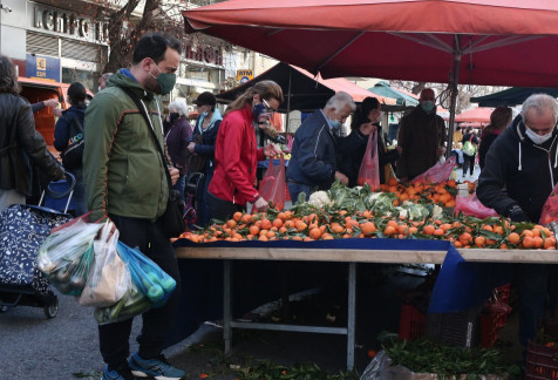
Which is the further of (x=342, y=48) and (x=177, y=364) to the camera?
(x=342, y=48)

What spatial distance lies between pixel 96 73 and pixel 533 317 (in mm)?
18243

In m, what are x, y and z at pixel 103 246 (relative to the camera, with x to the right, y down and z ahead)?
(-0.88, 0.29, 3.51)

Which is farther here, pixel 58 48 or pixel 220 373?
pixel 58 48

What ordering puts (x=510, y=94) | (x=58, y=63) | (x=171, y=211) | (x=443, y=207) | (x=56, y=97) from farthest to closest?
1. (x=58, y=63)
2. (x=510, y=94)
3. (x=56, y=97)
4. (x=443, y=207)
5. (x=171, y=211)

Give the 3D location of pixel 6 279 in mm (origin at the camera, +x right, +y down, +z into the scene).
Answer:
(-2063, 679, 5293)

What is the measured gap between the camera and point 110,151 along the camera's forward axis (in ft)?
12.3

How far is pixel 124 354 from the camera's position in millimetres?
3990

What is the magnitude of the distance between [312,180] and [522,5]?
2445mm

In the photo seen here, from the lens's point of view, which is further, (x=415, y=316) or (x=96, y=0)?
(x=96, y=0)

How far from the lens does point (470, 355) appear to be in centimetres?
398

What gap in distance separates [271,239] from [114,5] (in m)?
16.2

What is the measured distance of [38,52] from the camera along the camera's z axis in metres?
19.8

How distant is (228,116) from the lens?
17.5 ft

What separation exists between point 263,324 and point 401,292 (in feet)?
3.30

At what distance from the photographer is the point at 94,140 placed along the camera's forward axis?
368cm

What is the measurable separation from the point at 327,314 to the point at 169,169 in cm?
228

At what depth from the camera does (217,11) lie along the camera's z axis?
509 centimetres

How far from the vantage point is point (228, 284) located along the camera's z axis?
4.66 metres

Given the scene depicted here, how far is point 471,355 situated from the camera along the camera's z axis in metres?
3.98

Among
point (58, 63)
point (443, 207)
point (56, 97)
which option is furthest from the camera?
point (58, 63)

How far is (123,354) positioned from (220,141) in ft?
6.67

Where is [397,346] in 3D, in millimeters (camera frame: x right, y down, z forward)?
(699, 919, 4054)
